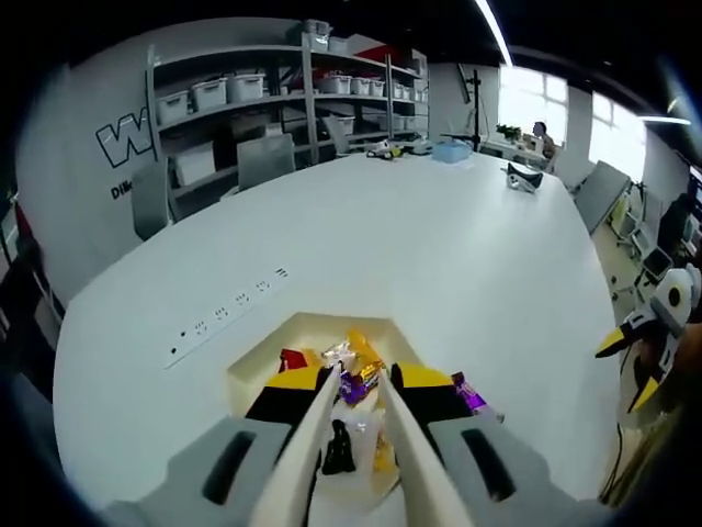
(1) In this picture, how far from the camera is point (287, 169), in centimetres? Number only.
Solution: 164.2
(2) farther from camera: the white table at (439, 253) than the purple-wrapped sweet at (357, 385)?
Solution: yep
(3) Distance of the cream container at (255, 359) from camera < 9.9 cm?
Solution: nope
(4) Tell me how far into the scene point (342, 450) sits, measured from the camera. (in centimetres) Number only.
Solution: 14.2
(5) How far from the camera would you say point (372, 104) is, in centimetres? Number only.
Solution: 304.7
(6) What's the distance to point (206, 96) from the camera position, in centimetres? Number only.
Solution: 115.7
